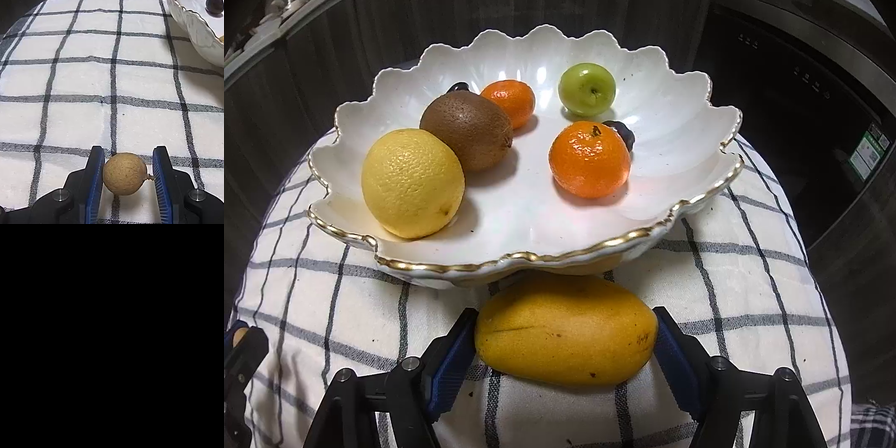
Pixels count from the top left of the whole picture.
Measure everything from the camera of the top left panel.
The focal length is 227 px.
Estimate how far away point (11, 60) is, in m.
0.23
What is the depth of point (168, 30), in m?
0.27
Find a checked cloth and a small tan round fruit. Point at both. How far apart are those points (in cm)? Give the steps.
Checked cloth: at (76, 80), depth ≈ 21.0 cm
Small tan round fruit: at (125, 173), depth ≈ 10.7 cm
Offset in the image plane ≈ 7.1 cm
Depth offset = 21.0 - 10.7 = 10.3 cm
Straight-line distance = √(offset in the image plane² + depth offset²) = √(7.1² + 10.3²) = 12.5 cm
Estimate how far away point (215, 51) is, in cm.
17.6
